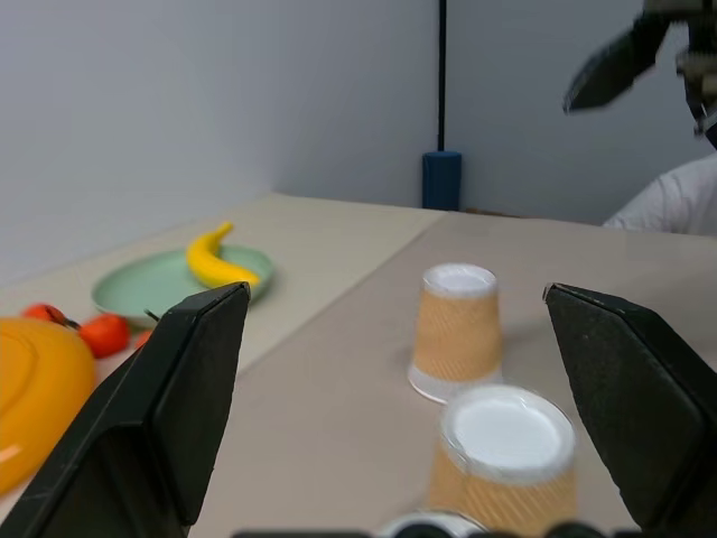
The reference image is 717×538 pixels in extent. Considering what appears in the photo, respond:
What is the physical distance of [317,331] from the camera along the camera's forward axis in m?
0.419

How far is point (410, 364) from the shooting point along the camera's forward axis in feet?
1.124

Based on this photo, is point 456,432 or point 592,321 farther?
point 456,432

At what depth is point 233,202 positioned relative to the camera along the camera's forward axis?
86.8 centimetres

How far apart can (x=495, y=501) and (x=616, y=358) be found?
109 mm

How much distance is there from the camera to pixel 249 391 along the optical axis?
0.340 metres

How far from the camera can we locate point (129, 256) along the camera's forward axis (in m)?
0.639

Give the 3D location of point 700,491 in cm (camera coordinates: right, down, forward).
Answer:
(4.8, 3.1, 6.0)

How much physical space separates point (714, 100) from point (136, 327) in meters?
0.465

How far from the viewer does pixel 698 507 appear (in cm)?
6.1

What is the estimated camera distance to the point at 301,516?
0.238 meters

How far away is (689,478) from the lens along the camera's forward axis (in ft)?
0.202

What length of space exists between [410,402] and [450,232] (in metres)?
0.394

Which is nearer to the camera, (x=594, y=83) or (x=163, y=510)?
(x=163, y=510)

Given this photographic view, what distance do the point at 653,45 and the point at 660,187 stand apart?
788 mm

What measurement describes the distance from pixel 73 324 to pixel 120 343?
0.057 metres

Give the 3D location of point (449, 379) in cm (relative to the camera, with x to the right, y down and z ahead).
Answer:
(6.5, 7.7, 30.9)

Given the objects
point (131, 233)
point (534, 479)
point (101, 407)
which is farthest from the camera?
point (131, 233)

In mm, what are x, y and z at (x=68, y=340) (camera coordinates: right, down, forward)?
(-226, 56, 344)

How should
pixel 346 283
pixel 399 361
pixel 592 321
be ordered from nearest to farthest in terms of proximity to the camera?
pixel 592 321 → pixel 399 361 → pixel 346 283

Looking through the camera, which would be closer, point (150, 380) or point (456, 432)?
point (150, 380)

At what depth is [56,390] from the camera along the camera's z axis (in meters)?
0.298

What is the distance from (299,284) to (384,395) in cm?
22.4
